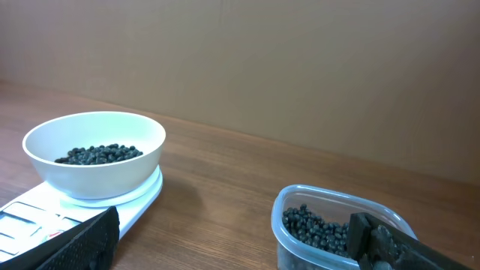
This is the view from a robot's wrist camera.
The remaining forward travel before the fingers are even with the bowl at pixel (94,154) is 23.8 centimetres.
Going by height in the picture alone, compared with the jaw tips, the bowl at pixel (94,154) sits higher.
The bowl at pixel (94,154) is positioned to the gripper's left.
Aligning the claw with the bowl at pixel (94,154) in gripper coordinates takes 21.2 centimetres to the left and 10.2 centimetres down.
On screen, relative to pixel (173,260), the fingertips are higher.
